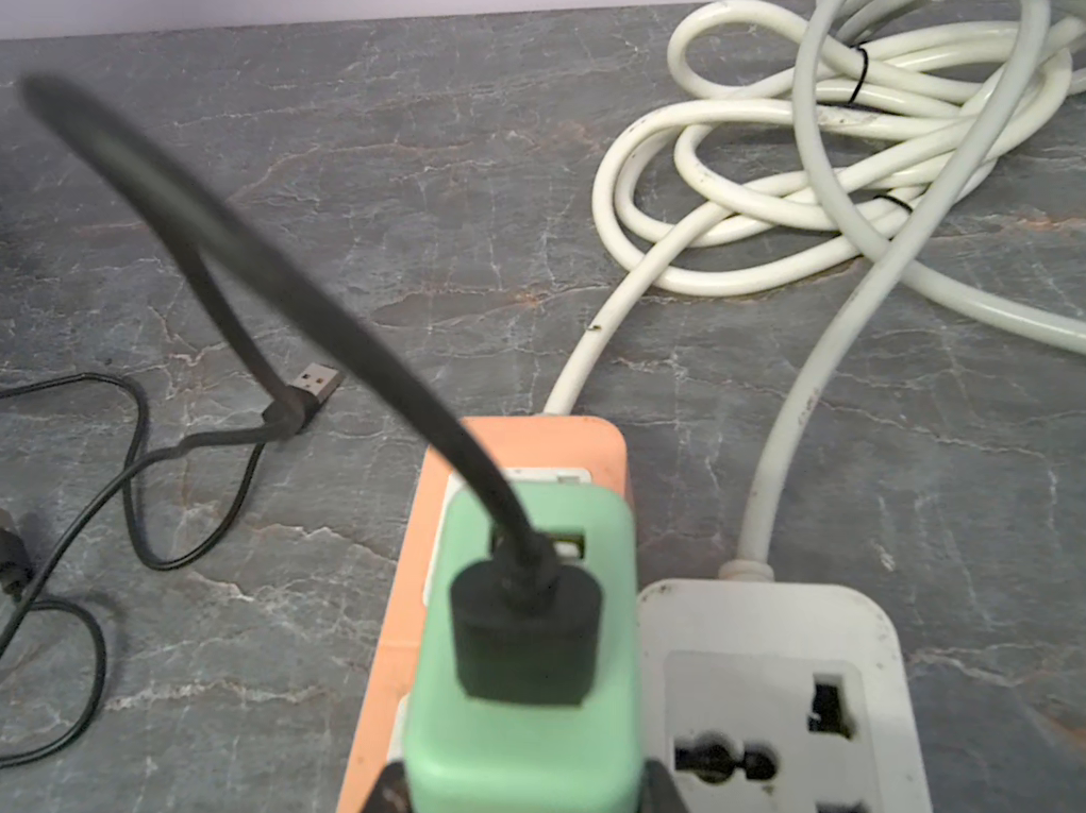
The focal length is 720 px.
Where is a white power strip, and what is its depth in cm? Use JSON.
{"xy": [772, 666], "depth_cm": 12.9}
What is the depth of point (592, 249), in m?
0.26
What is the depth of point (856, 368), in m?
0.20
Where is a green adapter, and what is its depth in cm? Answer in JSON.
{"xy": [523, 777], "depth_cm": 7.1}
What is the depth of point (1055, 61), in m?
0.23
